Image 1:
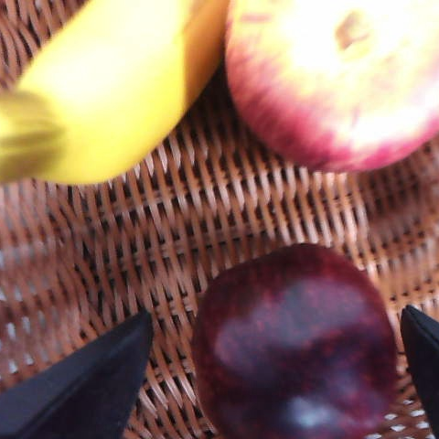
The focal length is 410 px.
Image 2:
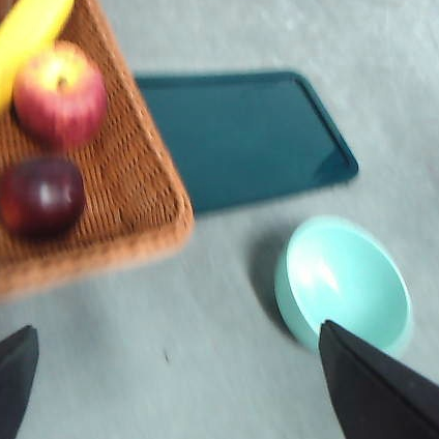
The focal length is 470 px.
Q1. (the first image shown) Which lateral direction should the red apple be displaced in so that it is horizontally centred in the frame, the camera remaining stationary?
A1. left

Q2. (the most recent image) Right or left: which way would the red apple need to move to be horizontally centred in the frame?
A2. right

